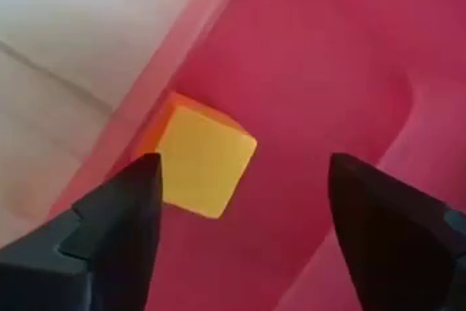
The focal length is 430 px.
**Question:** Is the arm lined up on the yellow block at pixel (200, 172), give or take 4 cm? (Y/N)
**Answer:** Y

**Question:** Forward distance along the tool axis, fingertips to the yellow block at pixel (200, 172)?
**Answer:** 24 mm

